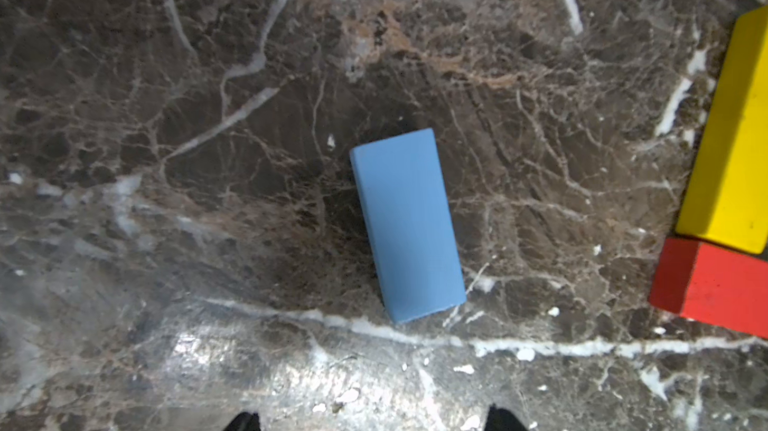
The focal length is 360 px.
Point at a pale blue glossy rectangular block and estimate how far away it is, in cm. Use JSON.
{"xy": [408, 225], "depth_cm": 12.4}
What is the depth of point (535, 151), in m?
0.144
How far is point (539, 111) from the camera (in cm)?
14.3
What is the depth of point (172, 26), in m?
0.121
